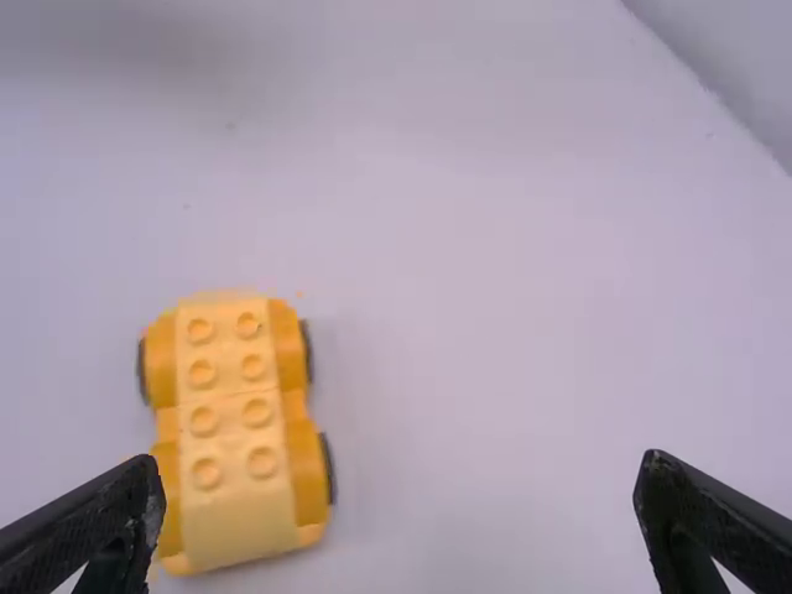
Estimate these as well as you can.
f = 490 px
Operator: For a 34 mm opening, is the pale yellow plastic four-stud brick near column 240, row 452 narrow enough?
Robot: No
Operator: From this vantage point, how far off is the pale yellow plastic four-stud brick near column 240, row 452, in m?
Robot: 0.15
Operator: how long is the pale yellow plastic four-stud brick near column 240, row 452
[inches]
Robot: 3
